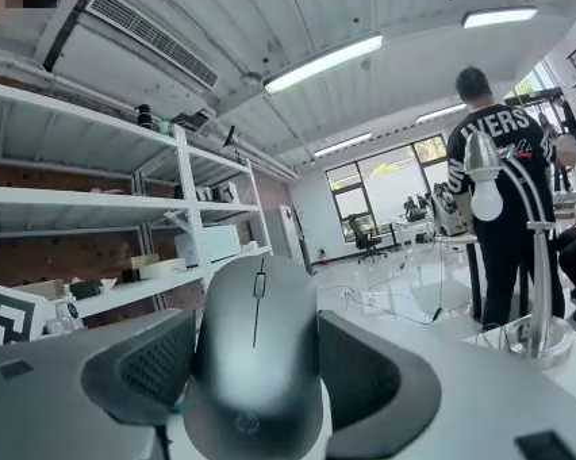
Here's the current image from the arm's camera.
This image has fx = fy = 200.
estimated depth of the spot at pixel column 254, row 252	1.8 meters
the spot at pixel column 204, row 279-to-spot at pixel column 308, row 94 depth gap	1.4 meters
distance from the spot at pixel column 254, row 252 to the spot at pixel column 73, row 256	1.4 meters
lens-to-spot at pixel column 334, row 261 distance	5.4 meters
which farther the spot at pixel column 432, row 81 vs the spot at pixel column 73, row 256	The spot at pixel column 432, row 81
